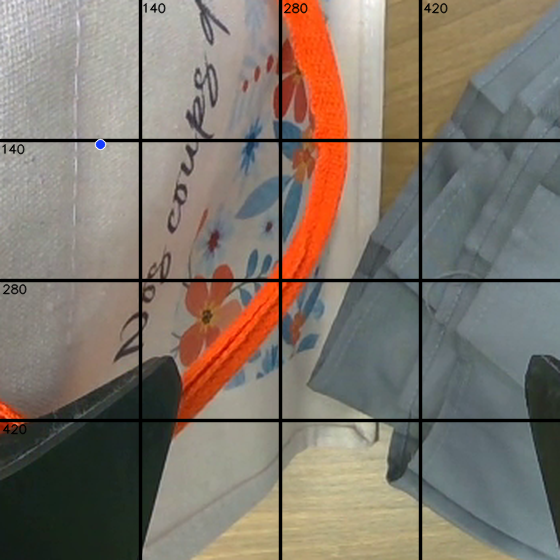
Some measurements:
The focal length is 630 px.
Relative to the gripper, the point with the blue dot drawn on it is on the left.
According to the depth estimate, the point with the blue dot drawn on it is 12.9cm from the camera.
